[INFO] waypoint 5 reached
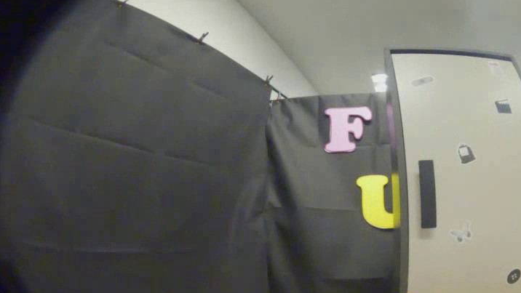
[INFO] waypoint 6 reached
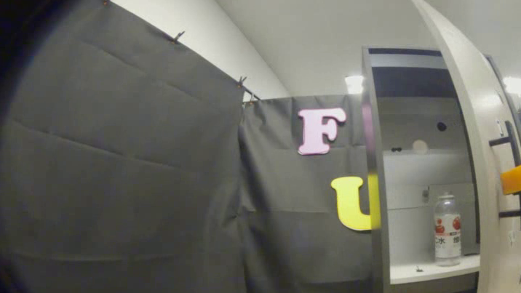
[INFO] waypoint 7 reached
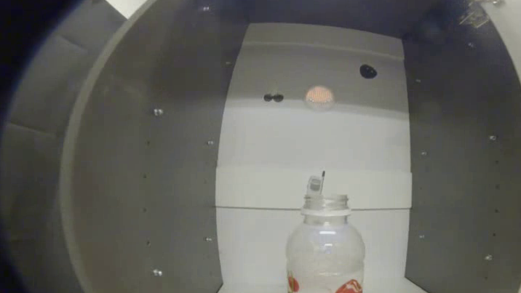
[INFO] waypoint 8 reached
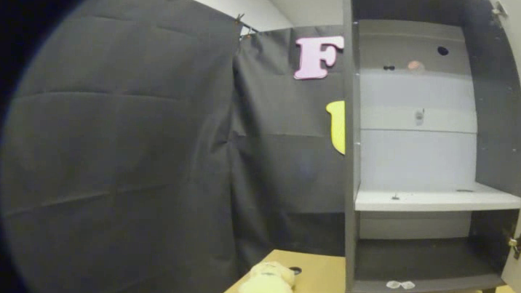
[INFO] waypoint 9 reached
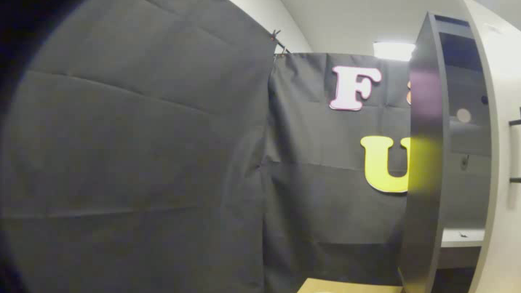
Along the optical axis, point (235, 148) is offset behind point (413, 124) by 41.2 centimetres.
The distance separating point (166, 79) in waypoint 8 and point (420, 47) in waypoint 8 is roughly 101.1 centimetres.
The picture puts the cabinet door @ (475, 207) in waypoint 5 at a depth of 30.5 centimetres.
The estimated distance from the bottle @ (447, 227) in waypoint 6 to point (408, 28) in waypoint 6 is 272.4 centimetres.
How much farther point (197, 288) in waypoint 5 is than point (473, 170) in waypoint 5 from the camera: 41.4 centimetres.
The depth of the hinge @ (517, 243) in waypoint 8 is 19.2 centimetres.
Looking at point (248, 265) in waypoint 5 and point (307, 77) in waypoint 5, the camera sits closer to point (248, 265) in waypoint 5.
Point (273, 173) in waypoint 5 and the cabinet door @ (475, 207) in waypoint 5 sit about 105.6 centimetres from each other.
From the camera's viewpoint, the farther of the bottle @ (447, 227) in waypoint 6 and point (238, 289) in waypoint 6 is point (238, 289) in waypoint 6.
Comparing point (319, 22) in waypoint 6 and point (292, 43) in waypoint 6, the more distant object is point (292, 43) in waypoint 6.
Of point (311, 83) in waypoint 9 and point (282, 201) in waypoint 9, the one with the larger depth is point (311, 83) in waypoint 9.
